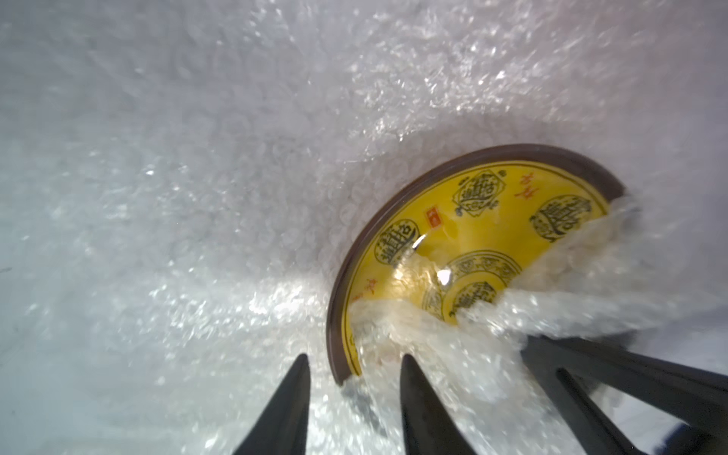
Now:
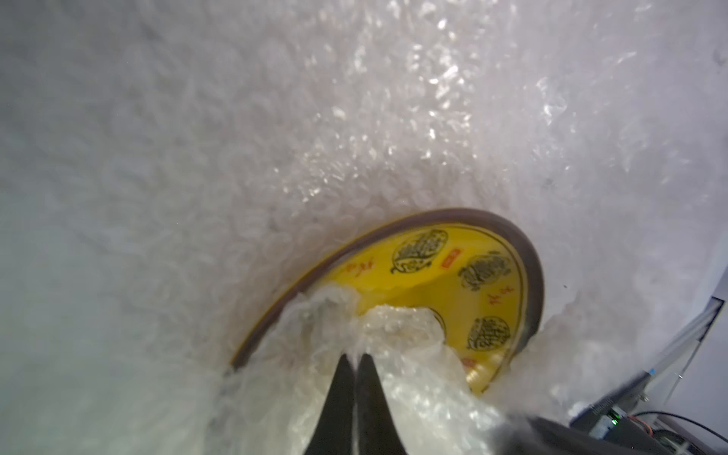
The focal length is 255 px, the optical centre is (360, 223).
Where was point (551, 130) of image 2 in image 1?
out of view
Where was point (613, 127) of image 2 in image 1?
out of view
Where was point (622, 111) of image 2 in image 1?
out of view
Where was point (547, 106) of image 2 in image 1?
out of view
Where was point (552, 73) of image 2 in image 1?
out of view
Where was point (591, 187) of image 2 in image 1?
out of view
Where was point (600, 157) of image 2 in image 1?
out of view
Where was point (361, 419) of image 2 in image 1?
on the gripper
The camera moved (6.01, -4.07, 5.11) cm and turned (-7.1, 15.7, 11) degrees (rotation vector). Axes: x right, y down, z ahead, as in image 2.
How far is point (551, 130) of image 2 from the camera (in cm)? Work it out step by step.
In image 1: out of view, so can't triangulate
Depth ≈ 11.6 cm
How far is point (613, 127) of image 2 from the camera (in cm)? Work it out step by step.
In image 1: out of view, so can't triangulate
Depth ≈ 13.3 cm
